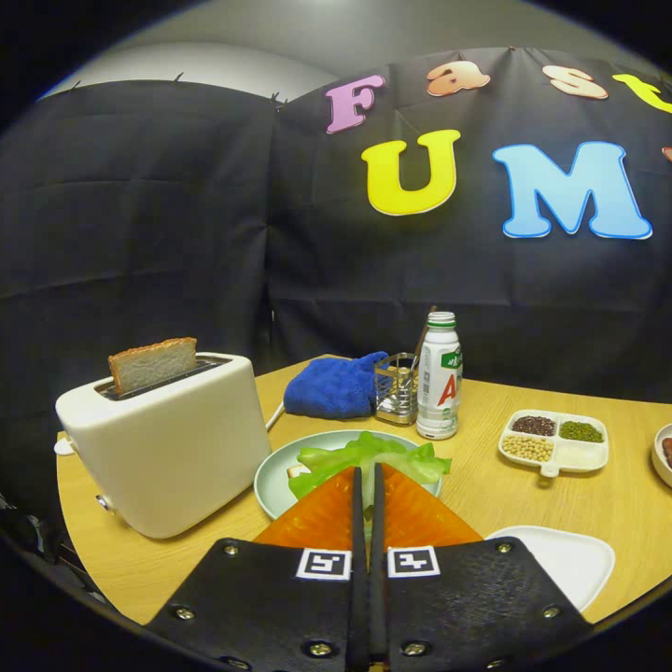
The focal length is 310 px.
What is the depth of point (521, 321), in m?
0.654
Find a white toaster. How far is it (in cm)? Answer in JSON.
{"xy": [169, 440], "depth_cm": 22.0}
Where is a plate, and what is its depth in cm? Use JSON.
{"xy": [273, 493], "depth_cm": 29.1}
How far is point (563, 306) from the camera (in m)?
0.586
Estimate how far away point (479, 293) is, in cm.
69.8
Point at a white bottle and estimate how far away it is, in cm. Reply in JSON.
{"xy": [439, 384], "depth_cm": 42.6}
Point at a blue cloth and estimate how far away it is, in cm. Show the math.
Pixel: (330, 390)
Edges: (284, 394), (373, 383)
Apparent size = sqrt((373 - 284)^2 + (394 - 383)^2) = 90 px
Real size: about 16.1 cm
Depth = focal length * real size / apparent size = 310 * 16.1 / 90 = 55.5 cm
